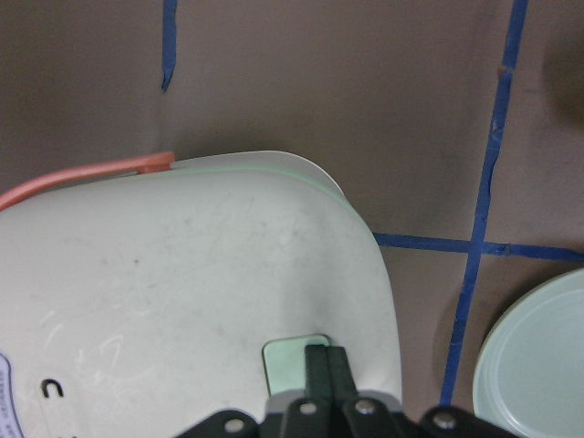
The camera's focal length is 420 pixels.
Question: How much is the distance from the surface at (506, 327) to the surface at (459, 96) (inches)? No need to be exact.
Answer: 7 in.

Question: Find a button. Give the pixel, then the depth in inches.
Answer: (286, 364), 6 in

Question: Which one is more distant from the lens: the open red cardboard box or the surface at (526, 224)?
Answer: Open red cardboard box not visible.

